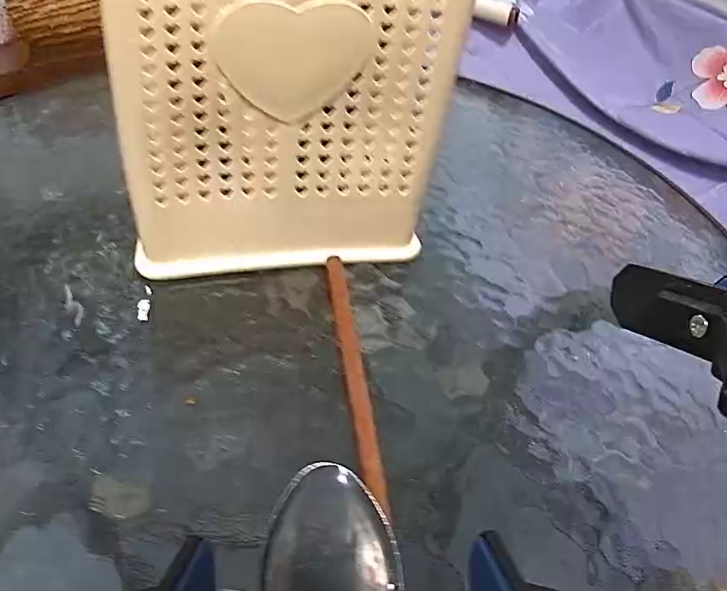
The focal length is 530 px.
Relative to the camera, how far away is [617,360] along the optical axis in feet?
0.722

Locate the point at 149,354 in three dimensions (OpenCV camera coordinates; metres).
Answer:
(-0.082, 0.020, 0.188)

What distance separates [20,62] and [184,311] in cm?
74.5

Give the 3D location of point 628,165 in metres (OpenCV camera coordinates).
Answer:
(0.249, -0.135, 0.448)

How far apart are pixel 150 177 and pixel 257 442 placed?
0.112m

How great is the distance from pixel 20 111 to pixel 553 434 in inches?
21.51

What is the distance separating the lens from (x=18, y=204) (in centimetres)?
27.7

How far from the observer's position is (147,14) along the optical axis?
0.152 metres

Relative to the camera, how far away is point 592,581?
0.135 metres

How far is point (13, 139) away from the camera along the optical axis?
36.8 centimetres

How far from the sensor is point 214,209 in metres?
0.211

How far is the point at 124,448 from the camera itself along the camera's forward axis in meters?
0.154

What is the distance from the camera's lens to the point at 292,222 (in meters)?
0.225

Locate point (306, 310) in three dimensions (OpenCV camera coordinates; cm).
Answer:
(-2.3, 0.6, 21.7)

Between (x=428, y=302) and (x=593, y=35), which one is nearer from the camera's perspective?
(x=428, y=302)

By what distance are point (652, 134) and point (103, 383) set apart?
2.440ft

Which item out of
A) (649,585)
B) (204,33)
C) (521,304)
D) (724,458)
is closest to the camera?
(649,585)

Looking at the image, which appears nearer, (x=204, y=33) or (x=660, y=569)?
(x=660, y=569)

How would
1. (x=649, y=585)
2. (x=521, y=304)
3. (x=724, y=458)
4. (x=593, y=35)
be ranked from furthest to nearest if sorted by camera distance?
(x=593, y=35) → (x=521, y=304) → (x=724, y=458) → (x=649, y=585)

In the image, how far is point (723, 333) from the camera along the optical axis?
0.322 ft

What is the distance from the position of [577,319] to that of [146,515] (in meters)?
0.204

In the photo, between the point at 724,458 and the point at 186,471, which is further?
the point at 724,458

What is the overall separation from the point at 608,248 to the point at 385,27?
7.95 inches
